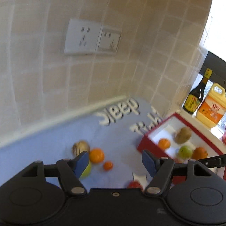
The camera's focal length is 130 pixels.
| the surface at (95, 145)/the small tangerine at (108, 165) farther from lens | the surface at (95, 145) |
| the brown fruit at (80, 147)/the yellow detergent jug at (213, 106) farther from lens | the yellow detergent jug |
| the blue mat at (45, 148)/the dark sauce bottle at (196, 97) farther from lens | the dark sauce bottle |
| the surface at (136, 30)/the surface at (157, 75) farther from lens | the surface at (157, 75) |
| the surface at (154, 149)/the surface at (80, 23) farther from lens | the surface at (154, 149) |
| the surface at (132, 71)/the surface at (87, 95) farther from lens | the surface at (132, 71) |
